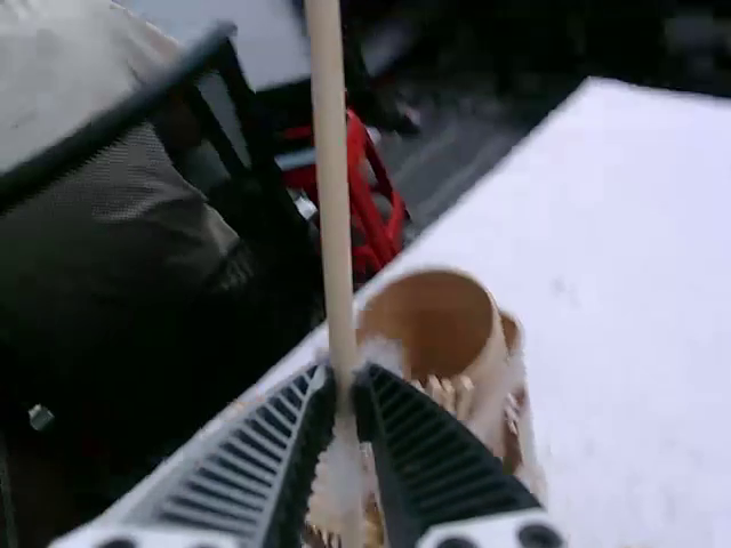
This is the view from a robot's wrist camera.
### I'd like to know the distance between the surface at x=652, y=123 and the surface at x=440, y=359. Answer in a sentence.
It comes to 44.1 cm.

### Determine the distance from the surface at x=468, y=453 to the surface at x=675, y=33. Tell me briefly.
Estimated: 193.2 cm.

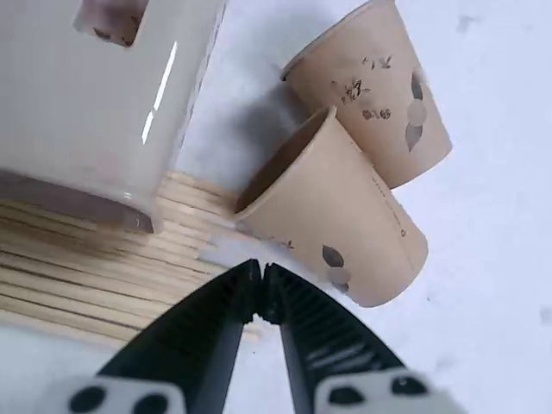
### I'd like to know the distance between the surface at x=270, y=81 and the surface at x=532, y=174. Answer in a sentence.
It comes to 19.8 cm.

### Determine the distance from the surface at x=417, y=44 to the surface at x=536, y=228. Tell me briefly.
Estimated: 15.4 cm.

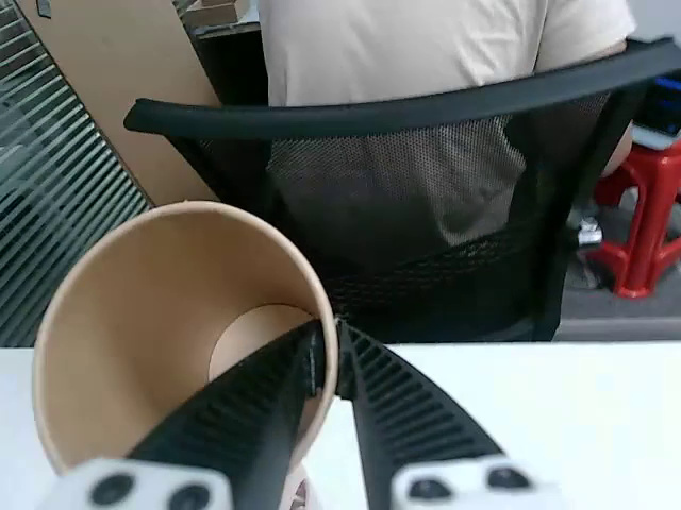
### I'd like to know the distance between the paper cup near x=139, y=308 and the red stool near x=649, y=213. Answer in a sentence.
It comes to 113.0 cm.

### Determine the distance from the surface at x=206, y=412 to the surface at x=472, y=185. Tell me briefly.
Estimated: 47.7 cm.

